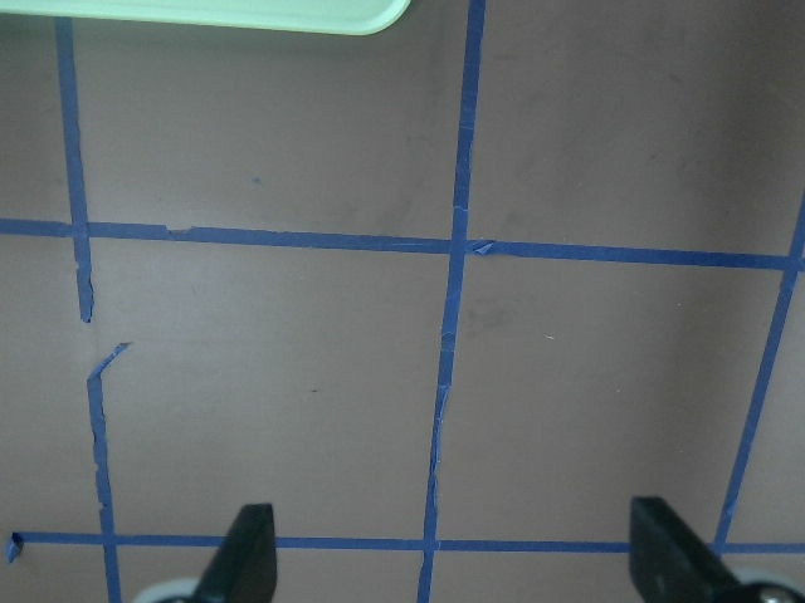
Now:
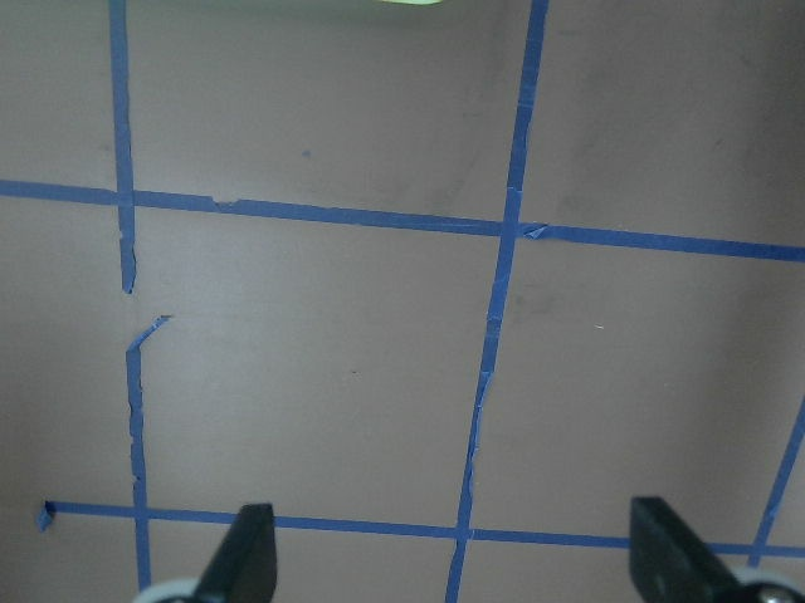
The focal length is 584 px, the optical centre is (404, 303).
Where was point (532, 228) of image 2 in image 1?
[480, 244]
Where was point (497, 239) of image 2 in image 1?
[447, 256]
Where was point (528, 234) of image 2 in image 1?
[477, 250]
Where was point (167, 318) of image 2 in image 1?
[127, 345]
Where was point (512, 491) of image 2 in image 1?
[476, 501]
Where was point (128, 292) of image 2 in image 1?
[87, 321]
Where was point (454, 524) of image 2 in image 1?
[421, 536]
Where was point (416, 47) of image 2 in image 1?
[358, 75]
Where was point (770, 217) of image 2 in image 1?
[707, 226]
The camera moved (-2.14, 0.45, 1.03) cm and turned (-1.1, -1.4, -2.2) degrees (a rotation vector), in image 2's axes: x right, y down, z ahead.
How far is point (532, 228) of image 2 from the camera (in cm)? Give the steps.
In image 1: (480, 244)
Lens distortion: small
Corrected for the turn = (480, 244) rotated by (1.1, 1.4, 2.2) degrees = (497, 236)
Parallax in x = 497 − 532 = -35 px
Pixels from centre = 497 − 404 = 93 px
Depth = (focal length × move right − pixels from centre × move ahead) / parallax = (584 × (-2.14) − 93 × 1.03) / (-35) = (-1249.76 − 95.79) / (-35) = -1345.55 / (-35) = 38.4 cm
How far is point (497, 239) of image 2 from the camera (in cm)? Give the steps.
In image 1: (447, 256)
Lens distortion: small
Corrected for the turn = (447, 256) rotated by (1.1, 1.4, 2.2) degrees = (463, 247)
Parallax in x = 463 − 497 = -34 px
Pixels from centre = 463 − 404 = 59 px
Depth = (focal length × move right − pixels from centre × move ahead) / parallax = (584 × (-2.14) − 59 × 1.03) / (-34) = (-1249.76 − 60.77) / (-34) = -1310.53 / (-34) = 38.5 cm
